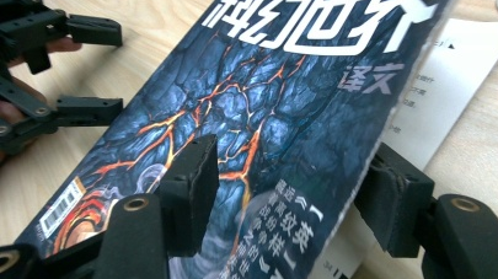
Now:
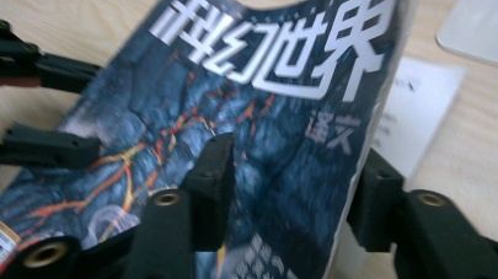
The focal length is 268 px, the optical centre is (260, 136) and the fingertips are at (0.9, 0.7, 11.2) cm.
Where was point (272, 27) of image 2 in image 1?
out of view
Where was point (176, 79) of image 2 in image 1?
[215, 53]
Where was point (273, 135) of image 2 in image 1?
[303, 91]
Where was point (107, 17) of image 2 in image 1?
[159, 7]
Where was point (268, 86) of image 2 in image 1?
[300, 49]
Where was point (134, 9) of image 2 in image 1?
out of view
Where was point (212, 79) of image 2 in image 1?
[246, 49]
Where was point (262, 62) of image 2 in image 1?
[294, 28]
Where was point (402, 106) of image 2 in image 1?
[441, 67]
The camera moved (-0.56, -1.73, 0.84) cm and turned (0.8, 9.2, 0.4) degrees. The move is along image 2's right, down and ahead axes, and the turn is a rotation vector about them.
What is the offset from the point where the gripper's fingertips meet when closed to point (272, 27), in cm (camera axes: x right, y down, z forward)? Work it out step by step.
Match in image 1: out of view, so can't triangulate
Depth ≈ 16.4 cm
Right of the camera = (x − centre x) × depth ÷ focal length = (272 − 260) × 16.4 ÷ 268 = 0.7 cm
Down from the camera = (y − centre y) × depth ÷ focal length = (27 − 136) × 16.4 ÷ 268 = -6.7 cm
From the fingertips = (right, down, depth) − fingertips = (0.7, -6.7, 16.4) − (0.9, 0.7, 11.2) = (-0.2, -7.4, 5.2) cm
Between the fingers? no
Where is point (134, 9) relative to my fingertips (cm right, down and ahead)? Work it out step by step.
Match in image 1: out of view, so can't triangulate
Depth ≈ 22.9 cm
Right of the camera ≈ -10.8 cm
Down from the camera ≈ -11.0 cm
From the fingertips = (right, down, depth) − fingertips = (-10.8, -11.0, 22.9) − (0.9, 0.7, 11.2) = (-11.7, -11.7, 11.7) cm
Between the fingers? no
